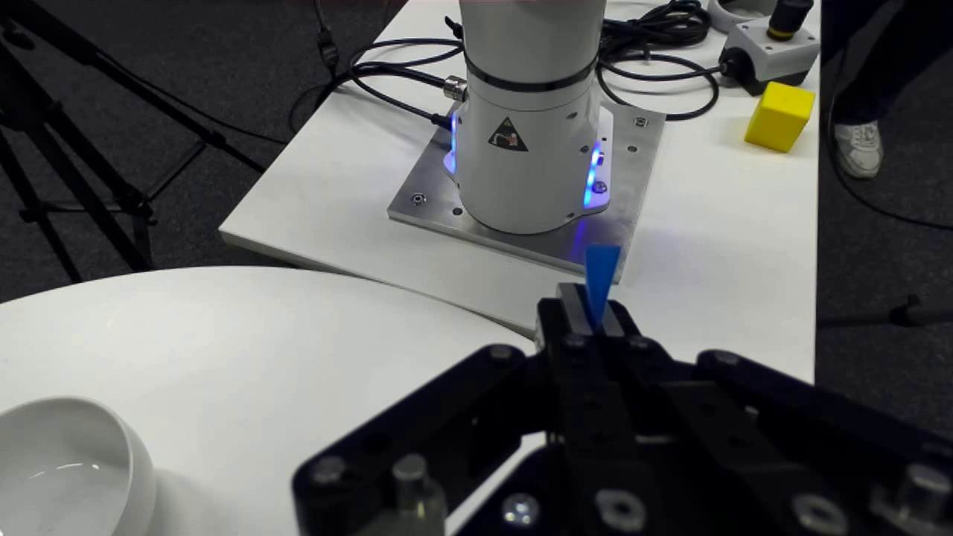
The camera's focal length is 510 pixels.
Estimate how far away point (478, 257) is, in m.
0.521
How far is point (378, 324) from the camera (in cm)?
47.9
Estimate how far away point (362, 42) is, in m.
2.061
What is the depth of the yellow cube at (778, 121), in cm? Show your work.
Physical size ≈ 6.8 cm
Opposite edges: (770, 147), (790, 86)
Size in the image = √((790 - 770)² + (147 - 86)²) = 64 px
Distance = focal length · physical size / size in the image = 510 · 6.8 / 64 = 54.2 cm
